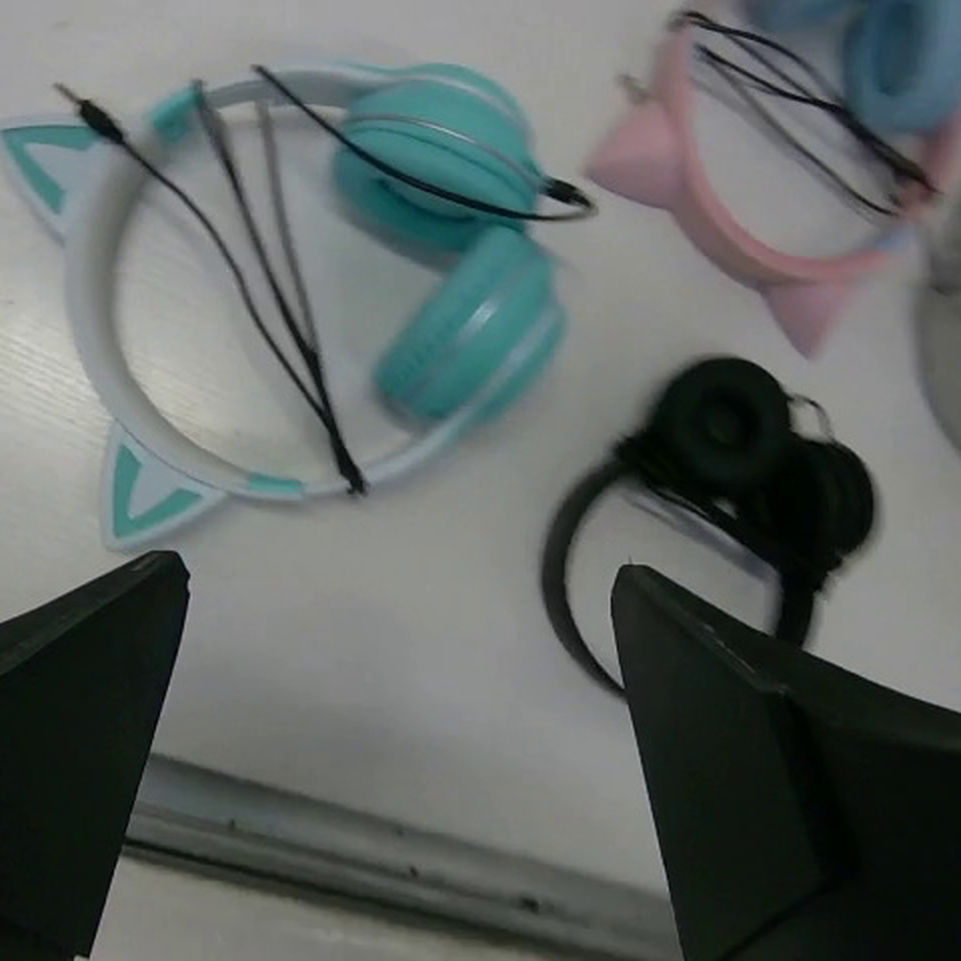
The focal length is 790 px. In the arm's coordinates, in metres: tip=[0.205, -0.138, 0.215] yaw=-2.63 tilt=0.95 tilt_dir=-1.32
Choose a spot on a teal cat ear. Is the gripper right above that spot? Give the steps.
Teal cat ear: at (153, 499)
Where the gripper would land: (255, 534)
Error right in the image ≈ -0.043 m
Error up in the image ≈ 0.015 m
Image right, in the arm's axes = (cos(yaw), sin(yaw)) = (cos(-2.63), sin(-2.63)) = (-0.872, -0.490)
Image up, in the arm's axes = (-sin(yaw), cos(yaw)) = (0.490, -0.872)
Move = error right × image right + error up × image up = -0.043 × (-0.872, -0.490) + 0.015 × (0.490, -0.872) = (0.045, 0.008) m
New position = tip + move = (0.205, -0.138) + (0.045, 0.008) = (0.250, -0.130) m
Length of the move = √(0.045² + 0.008²) = 0.046 m
Lined up (within 0.02 m)? 0.046 ≥ 0.02, so no
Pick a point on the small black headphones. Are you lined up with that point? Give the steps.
Small black headphones: at (717, 451)
Where the gripper would land: (255, 534)
Error right in the image ≈ 0.207 m
Error up in the image ≈ 0.040 m
Image right, in the arm's axes = (cos(yaw), sin(yaw)) = (cos(-2.63), sin(-2.63)) = (-0.872, -0.490)
Image up, in the arm's axes = (-sin(yaw), cos(yaw)) = (0.490, -0.872)
Move = error right × image right + error up × image up = 0.207 × (-0.872, -0.490) + 0.040 × (0.490, -0.872) = (-0.161, -0.136) m
New position = tip + move = (0.205, -0.138) + (-0.161, -0.136) = (0.044, -0.274) m
Length of the move = √((-0.161)² + (-0.136)²) = 0.211 m
Lined up (within 0.02 m)? 0.211 ≥ 0.02, so no
